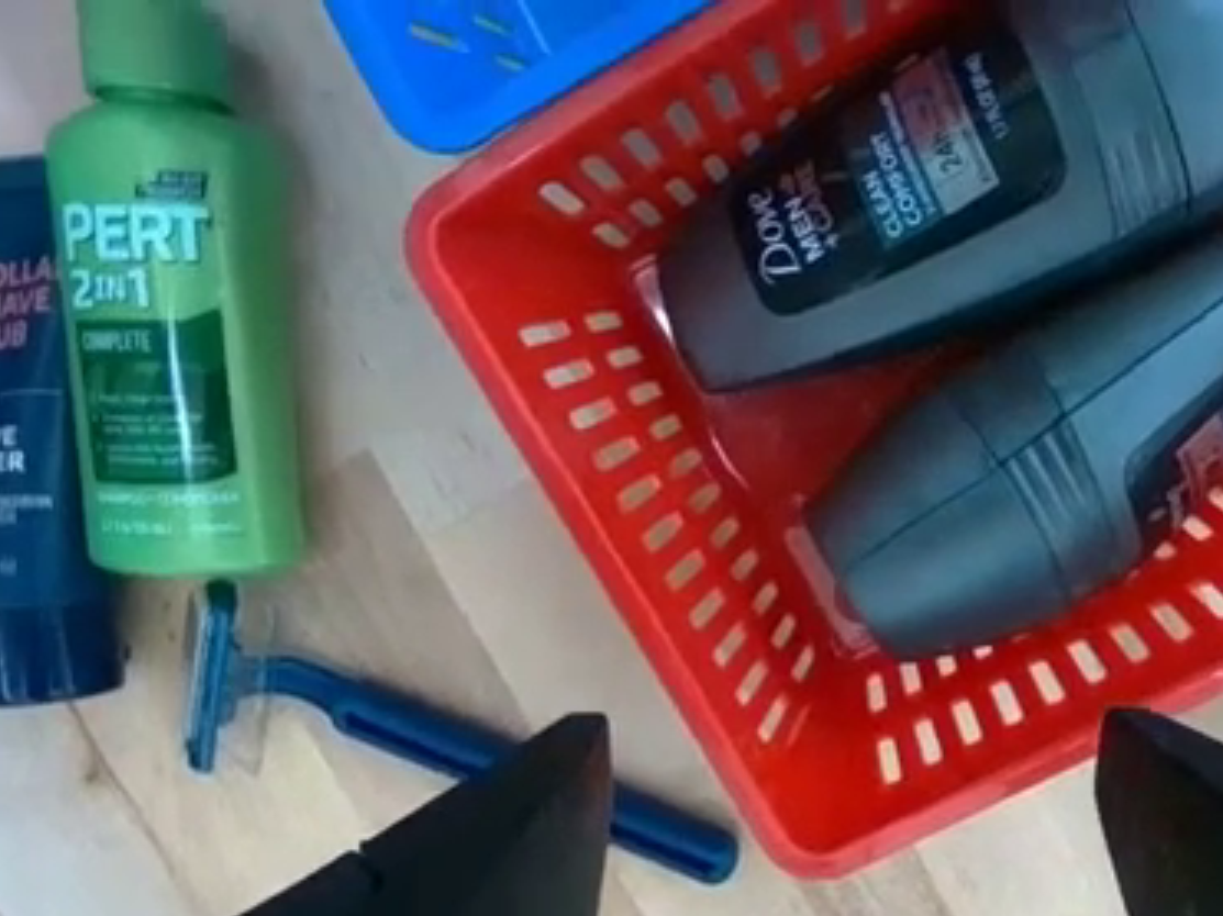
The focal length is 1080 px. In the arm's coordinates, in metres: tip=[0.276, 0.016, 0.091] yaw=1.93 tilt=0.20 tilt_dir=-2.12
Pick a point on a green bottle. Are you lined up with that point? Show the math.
Green bottle: at (173, 298)
Going straight down, the gripper lands at: (891, 631)
Gap right in the image ~ -0.121 m
Gap up in the image ~ 0.051 m
Image right, in the arm's axes = (cos(yaw), sin(yaw)) = (cos(1.93), sin(1.93)) = (-0.352, 0.936)
Image up, in the arm's axes = (-sin(yaw), cos(yaw)) = (-0.936, -0.352)
Move = gap right * image right + gap up * image up = -0.121 * (-0.352, 0.936) + 0.051 * (-0.936, -0.352) = (-0.005, -0.131) m
Goal = tip + move = (0.276, 0.016) + (-0.005, -0.131) = (0.271, -0.115) m
Length of the move = sqrt((-0.005)**2 + (-0.131)**2) = 0.131 m
Lined up (within 0.02 m)? 0.131 >= 0.02, so no
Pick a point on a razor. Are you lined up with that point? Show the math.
Razor: at (440, 743)
Going straight down, the gripper lands at: (891, 631)
Gap right in the image ~ -0.088 m
Gap up in the image ~ -0.033 m
Image right, in the arm's axes = (cos(yaw), sin(yaw)) = (cos(1.93), sin(1.93)) = (-0.352, 0.936)
Image up, in the arm's axes = (-sin(yaw), cos(yaw)) = (-0.936, -0.352)
Move = gap right * image right + gap up * image up = -0.088 * (-0.352, 0.936) + (-0.033) * (-0.936, -0.352) = (0.062, -0.071) m
Goal = tip + move = (0.276, 0.016) + (0.062, -0.071) = (0.338, -0.055) m
Length of the move = sqrt(0.062**2 + (-0.071)**2) = 0.094 m
Lined up (within 0.02 m)? 0.094 >= 0.02, so no
